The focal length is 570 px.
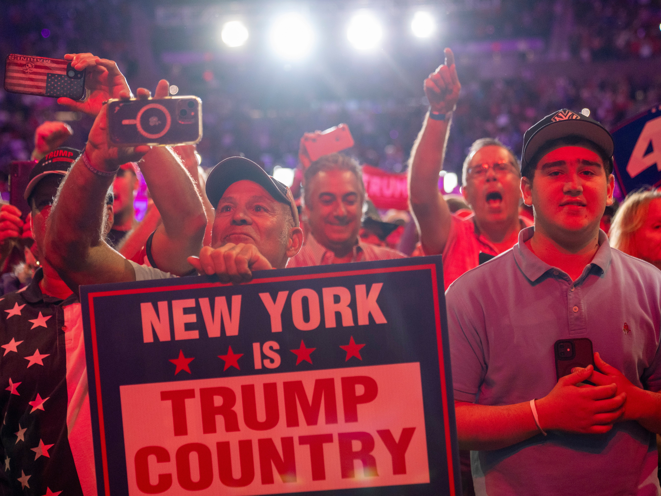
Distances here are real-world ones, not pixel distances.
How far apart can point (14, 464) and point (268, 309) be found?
101cm

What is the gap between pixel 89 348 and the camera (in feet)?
4.34

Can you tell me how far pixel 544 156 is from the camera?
1.62 m

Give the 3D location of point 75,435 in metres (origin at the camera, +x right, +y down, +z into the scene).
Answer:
(-0.74, 0.54, 1.65)

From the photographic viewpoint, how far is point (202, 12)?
18.9 meters

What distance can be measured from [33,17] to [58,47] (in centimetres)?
148

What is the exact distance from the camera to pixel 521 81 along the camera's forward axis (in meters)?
18.3

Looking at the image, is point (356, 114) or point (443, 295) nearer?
point (443, 295)

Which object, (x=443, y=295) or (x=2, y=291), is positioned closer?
(x=443, y=295)

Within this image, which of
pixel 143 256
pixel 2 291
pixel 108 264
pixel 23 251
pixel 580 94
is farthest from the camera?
pixel 580 94

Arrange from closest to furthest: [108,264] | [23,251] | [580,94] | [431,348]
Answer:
[431,348], [108,264], [23,251], [580,94]

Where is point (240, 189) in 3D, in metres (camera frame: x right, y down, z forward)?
(-0.28, -0.18, 1.80)

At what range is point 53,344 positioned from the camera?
174 centimetres

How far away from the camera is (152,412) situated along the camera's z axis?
132 centimetres

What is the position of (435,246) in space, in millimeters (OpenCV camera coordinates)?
(489, -6, 2649)

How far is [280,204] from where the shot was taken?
1823mm

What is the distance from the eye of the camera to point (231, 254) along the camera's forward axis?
51.8 inches

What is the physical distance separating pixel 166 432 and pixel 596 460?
3.52ft

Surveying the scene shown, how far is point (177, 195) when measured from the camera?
170 cm

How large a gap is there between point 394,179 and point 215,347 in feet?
14.4

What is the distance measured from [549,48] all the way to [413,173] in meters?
19.9

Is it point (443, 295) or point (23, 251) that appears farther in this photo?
point (23, 251)

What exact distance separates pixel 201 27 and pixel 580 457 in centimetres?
2020
